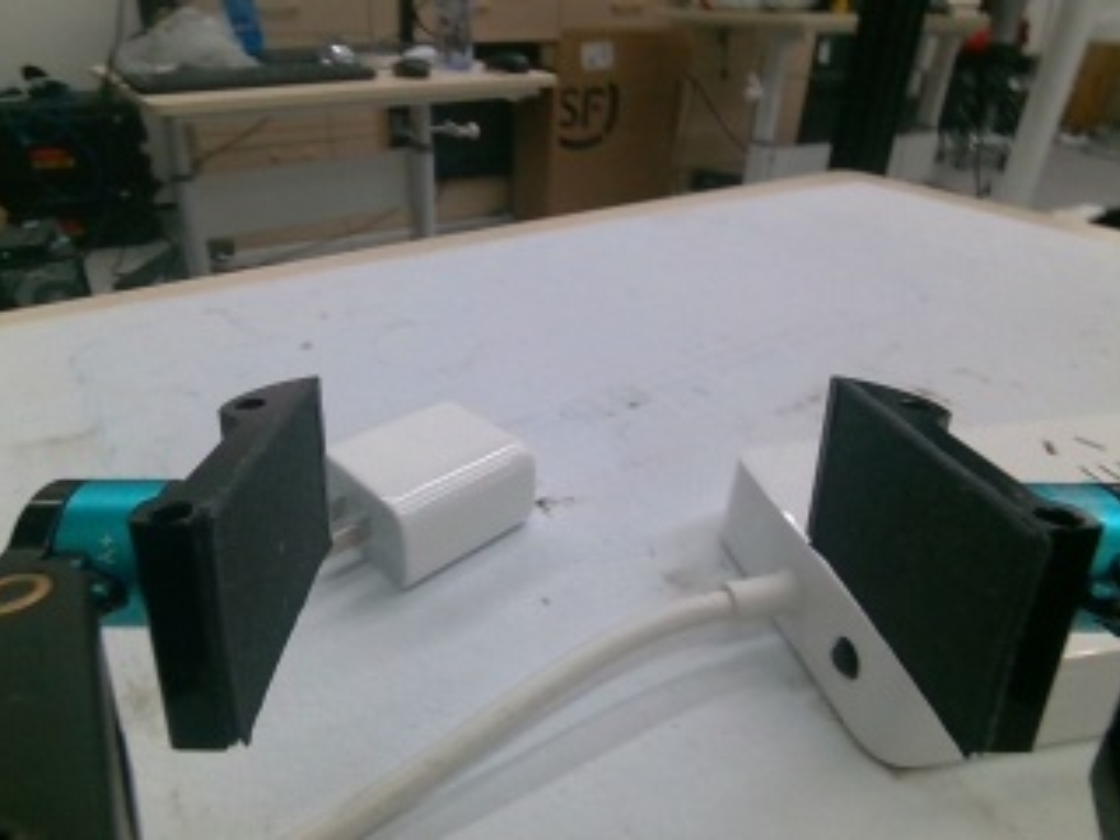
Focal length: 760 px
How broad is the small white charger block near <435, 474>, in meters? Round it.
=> 0.05
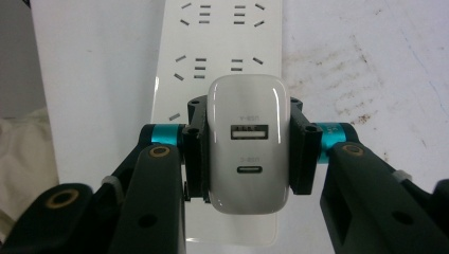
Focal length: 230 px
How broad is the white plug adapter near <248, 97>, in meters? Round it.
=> 0.03
